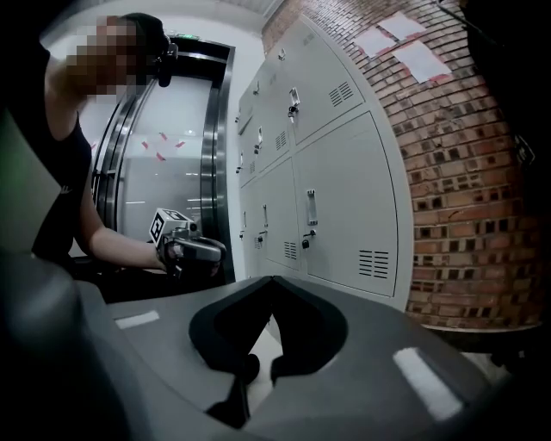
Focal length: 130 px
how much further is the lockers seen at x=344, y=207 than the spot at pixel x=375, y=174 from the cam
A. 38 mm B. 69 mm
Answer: B
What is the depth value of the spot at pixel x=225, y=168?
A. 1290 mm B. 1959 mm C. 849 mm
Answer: C
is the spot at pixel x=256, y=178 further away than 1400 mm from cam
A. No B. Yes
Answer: A
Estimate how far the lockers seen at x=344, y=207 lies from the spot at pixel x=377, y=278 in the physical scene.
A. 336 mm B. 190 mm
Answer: B
